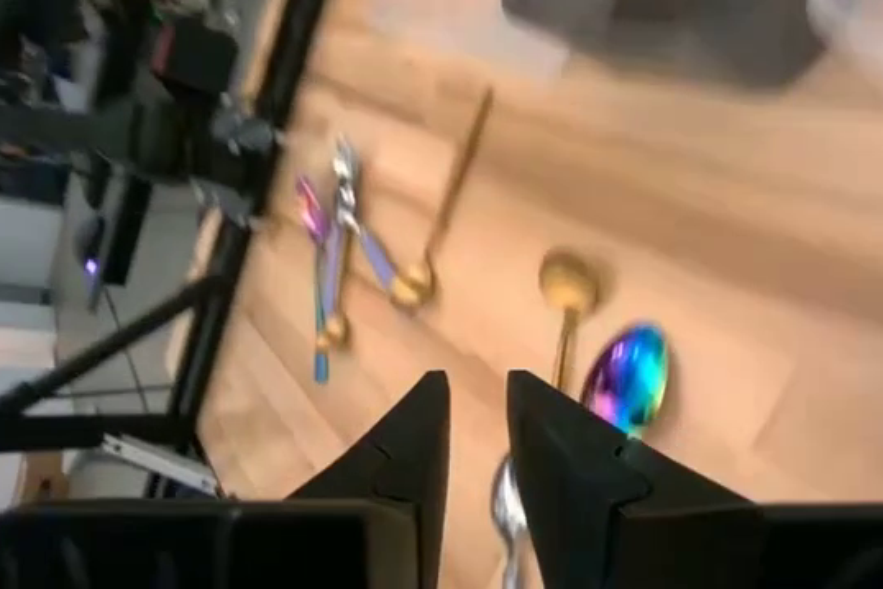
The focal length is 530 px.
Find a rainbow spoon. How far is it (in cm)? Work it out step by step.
Pixel: (626, 383)
Endpoints: (599, 354), (663, 394)
Apparent span = sqrt((663 - 599)^2 + (394 - 354)^2) = 75 px
True span ≈ 3.9 cm
Depth = focal length * true span / apparent span = 530 * 3.9 / 75 = 27.6 cm
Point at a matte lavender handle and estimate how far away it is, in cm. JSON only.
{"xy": [375, 248], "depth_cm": 46.9}
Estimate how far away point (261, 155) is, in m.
0.645
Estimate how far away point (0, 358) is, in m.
4.669
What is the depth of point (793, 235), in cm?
24.1
